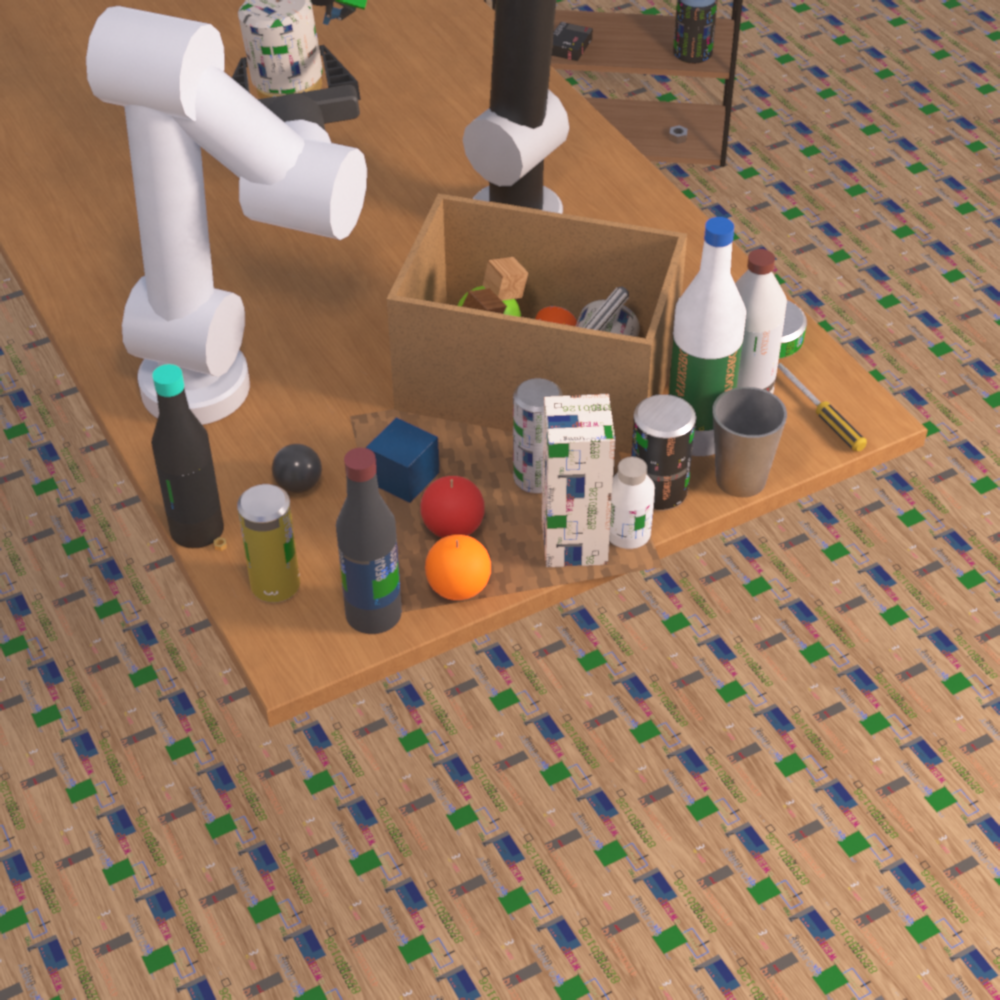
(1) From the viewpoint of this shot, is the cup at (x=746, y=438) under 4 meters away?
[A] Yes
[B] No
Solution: A
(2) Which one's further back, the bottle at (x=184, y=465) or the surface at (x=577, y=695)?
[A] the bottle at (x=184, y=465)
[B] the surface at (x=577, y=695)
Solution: B
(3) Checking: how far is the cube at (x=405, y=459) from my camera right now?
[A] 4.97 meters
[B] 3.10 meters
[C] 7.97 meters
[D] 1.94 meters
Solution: D
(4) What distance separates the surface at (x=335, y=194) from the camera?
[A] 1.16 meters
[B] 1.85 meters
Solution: B
